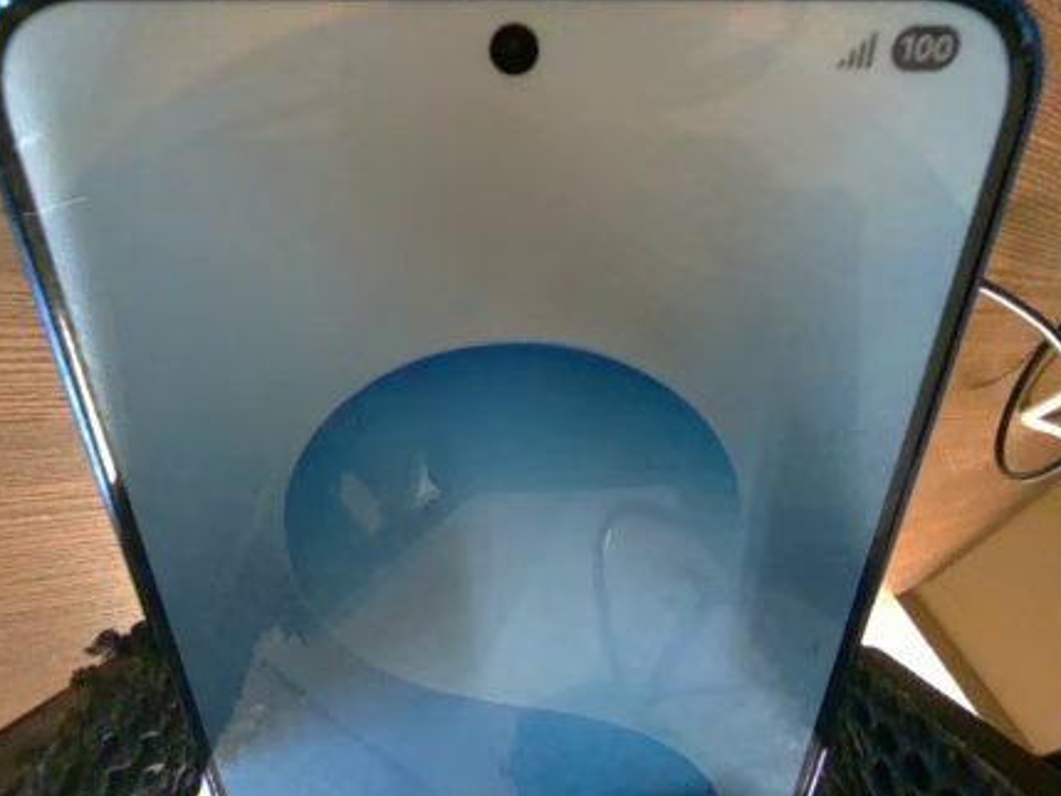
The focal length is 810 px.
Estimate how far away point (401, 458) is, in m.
0.078
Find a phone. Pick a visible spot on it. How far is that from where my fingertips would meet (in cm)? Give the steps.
Where the fingertips would meet: pixel (519, 686), depth ≈ 9.5 cm
Phone: pixel (508, 238), depth ≈ 6.7 cm
Forward = object depth - fingertip depth = 6.7 - 9.5 = -2.8 cm
Right of the fingertips ≈ -0.1 cm
Down from the fingertips ≈ -4.7 cm
Total distance = √(forward² + right² + down²) = √((-2.8)² + (-0.1)² + (-4.7)²) = 5.5 cm
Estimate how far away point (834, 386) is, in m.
0.073
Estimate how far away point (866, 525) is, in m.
0.081
